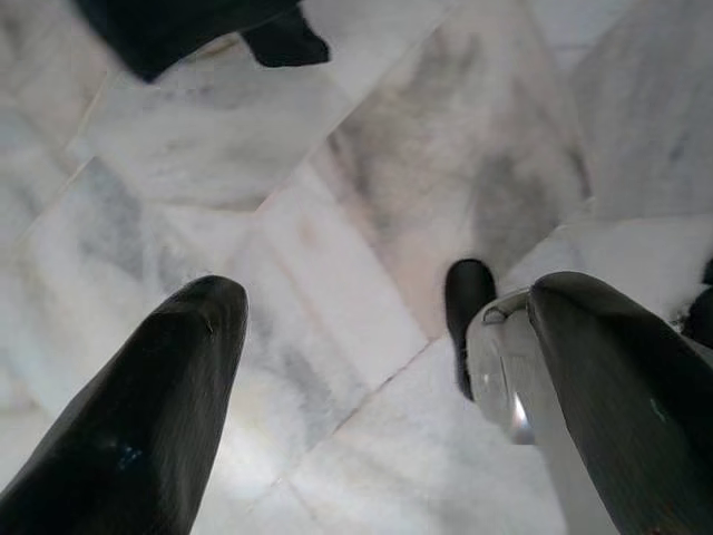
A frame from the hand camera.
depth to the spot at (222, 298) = 88 mm.
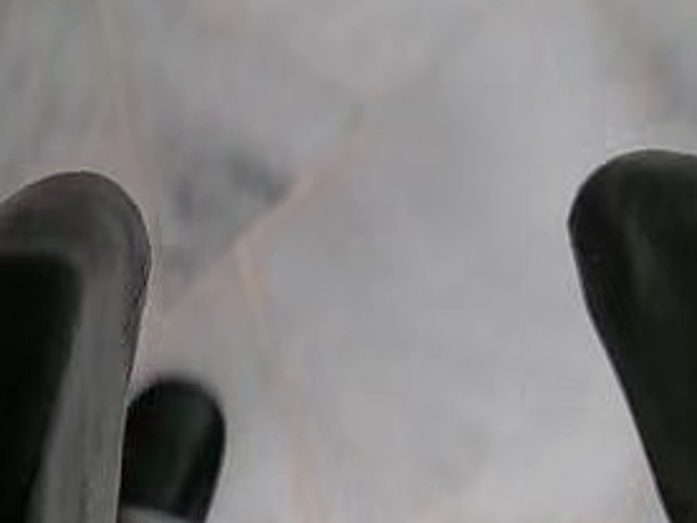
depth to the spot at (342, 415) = 672 mm.
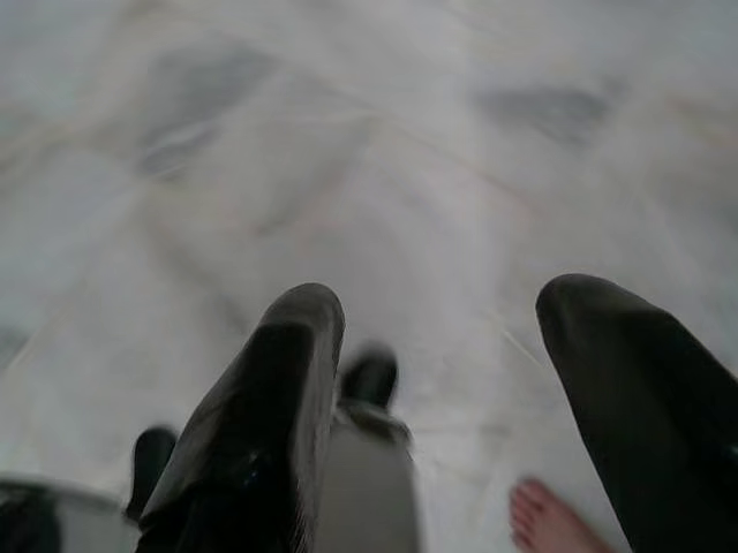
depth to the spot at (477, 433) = 620 mm.
